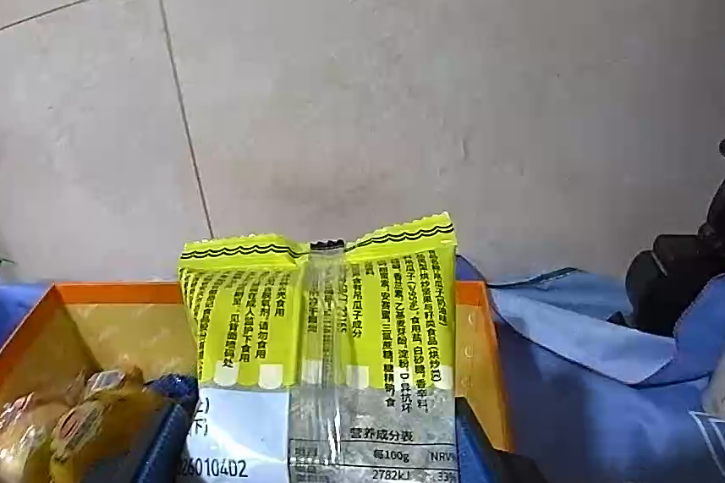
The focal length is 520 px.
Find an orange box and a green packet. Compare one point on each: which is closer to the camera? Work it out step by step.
Orange box: pixel (79, 323), depth ≈ 41.0 cm
Green packet: pixel (319, 460), depth ≈ 10.6 cm
Comparison: 10.6 < 41.0
Answer: green packet
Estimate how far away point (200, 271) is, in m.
0.145
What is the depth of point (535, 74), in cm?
36.0
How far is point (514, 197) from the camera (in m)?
0.423
